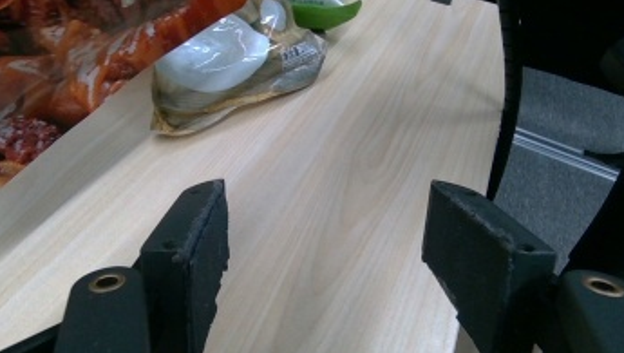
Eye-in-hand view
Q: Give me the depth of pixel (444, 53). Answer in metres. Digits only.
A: 0.357
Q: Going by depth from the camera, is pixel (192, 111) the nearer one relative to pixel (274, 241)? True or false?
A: false
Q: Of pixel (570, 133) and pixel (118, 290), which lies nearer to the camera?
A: pixel (118, 290)
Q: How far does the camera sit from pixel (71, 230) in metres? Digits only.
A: 0.194
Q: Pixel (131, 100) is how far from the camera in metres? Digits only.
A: 0.263
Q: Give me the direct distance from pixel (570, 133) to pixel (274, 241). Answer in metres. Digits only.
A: 1.546
